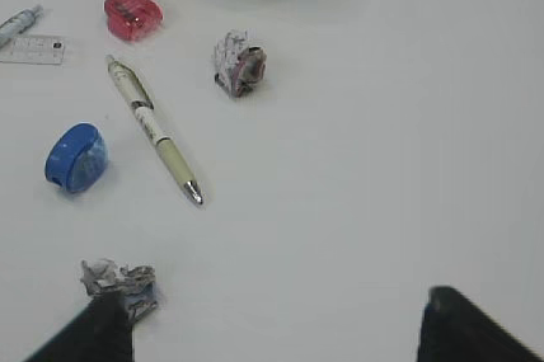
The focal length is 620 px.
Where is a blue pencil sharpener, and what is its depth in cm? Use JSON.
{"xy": [78, 159], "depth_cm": 37.1}
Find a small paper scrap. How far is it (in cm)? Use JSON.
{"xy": [239, 61], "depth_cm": 43.9}
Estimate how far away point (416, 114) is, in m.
0.46
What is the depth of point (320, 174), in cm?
41.7
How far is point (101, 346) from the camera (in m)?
0.10
